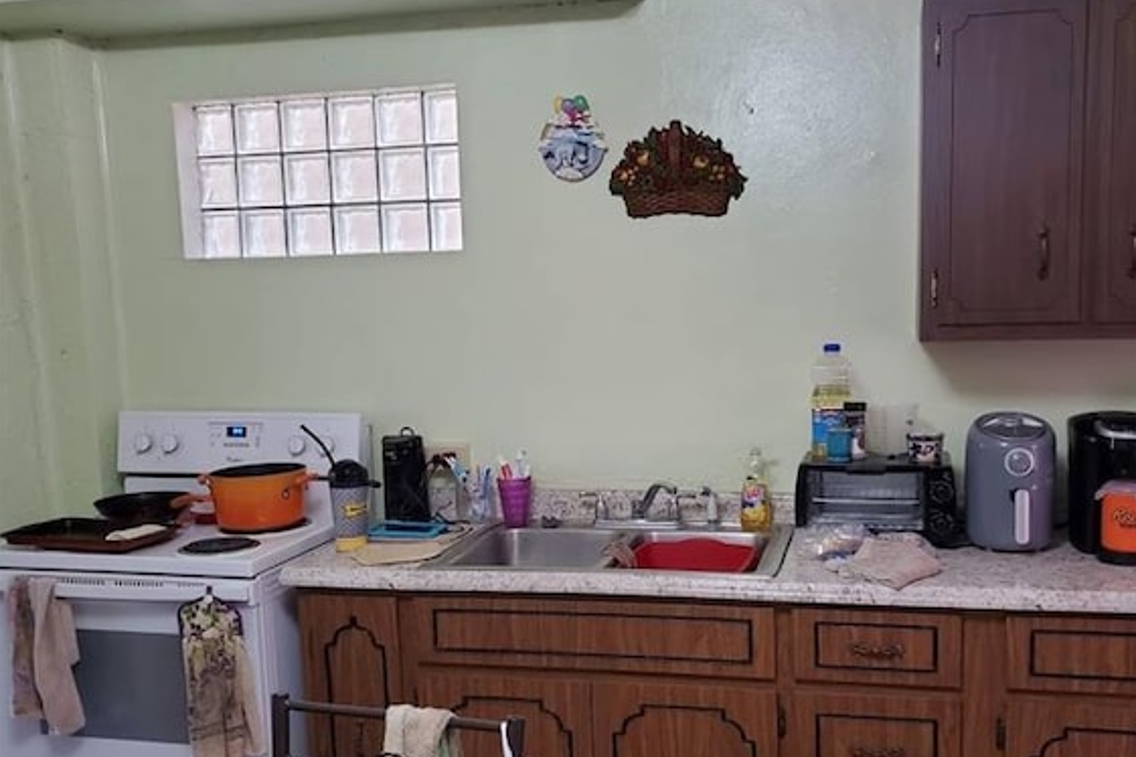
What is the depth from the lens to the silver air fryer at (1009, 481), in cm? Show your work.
Opposite edges: (1009, 411), (1009, 552)
Actual span across the view ≈ 30.2 cm
Span in the image = 552 − 411 = 141 px
Focal length ≈ 1140 px
Depth = focal length × actual span / span in the image = 1140 × 30.2 / 141 = 244.2 cm
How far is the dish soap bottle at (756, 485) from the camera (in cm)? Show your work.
Opposite edges: (757, 448), (757, 533)
Actual span across the view ≈ 20.4 cm
Span in the image = 533 − 448 = 85 px
Depth = focal length × actual span / span in the image = 1140 × 20.4 / 85 = 273.6 cm
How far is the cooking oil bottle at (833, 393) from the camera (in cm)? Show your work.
Opposite edges: (825, 342), (825, 458)
Actual span across the view ≈ 28.0 cm
Span in the image = 458 − 342 = 116 px
Depth = focal length × actual span / span in the image = 1140 × 28.0 / 116 = 275.2 cm
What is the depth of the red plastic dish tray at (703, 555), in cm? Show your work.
Opposite edges: (633, 552), (758, 556)
Actual span across the view ≈ 30.5 cm
Span in the image = √((758 − 633)² + (556 − 552)²) = 125 px
Depth = focal length × actual span / span in the image = 1140 × 30.5 / 125 = 278.2 cm
